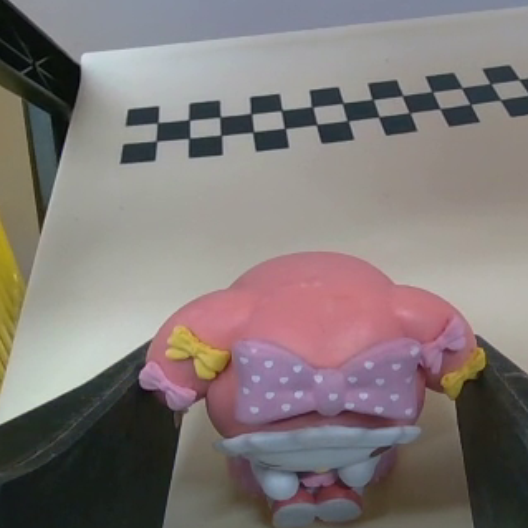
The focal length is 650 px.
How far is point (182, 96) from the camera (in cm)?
26.6
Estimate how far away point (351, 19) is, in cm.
40.2
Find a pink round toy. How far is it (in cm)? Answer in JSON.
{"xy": [313, 360], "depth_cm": 10.7}
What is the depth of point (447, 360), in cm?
11.8
